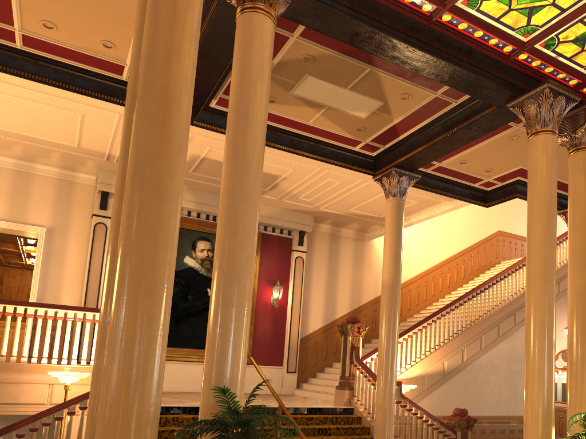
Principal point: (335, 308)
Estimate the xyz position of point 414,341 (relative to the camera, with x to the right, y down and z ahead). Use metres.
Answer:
(1.77, 0.72, 10.71)

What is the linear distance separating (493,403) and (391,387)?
428 cm

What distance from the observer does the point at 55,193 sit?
35.9 ft

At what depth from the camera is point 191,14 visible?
3254mm

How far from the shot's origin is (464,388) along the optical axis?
1137 cm

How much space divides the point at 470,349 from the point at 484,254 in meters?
6.73

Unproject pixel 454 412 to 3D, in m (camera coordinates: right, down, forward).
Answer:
(2.38, 2.02, 9.55)

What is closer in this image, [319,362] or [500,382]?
[500,382]

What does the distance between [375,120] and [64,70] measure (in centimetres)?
451

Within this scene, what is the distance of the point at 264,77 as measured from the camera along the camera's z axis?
4.39 m

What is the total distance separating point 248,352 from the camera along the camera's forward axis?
12.5 meters

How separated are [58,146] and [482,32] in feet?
26.9

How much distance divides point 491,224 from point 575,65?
38.2 feet

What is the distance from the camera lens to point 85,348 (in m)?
7.59

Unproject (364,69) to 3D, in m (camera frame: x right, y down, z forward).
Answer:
(0.38, -3.17, 6.60)

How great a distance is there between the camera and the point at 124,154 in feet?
12.5

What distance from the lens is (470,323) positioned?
40.6 feet

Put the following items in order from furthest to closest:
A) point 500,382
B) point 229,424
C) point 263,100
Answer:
point 500,382 → point 263,100 → point 229,424

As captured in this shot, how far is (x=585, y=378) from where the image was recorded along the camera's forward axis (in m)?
6.33

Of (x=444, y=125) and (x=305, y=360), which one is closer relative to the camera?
(x=444, y=125)

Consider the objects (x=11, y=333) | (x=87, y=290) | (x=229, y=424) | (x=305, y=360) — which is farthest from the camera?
(x=11, y=333)

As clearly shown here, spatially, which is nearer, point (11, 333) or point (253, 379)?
point (253, 379)

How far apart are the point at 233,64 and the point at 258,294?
28.5 feet
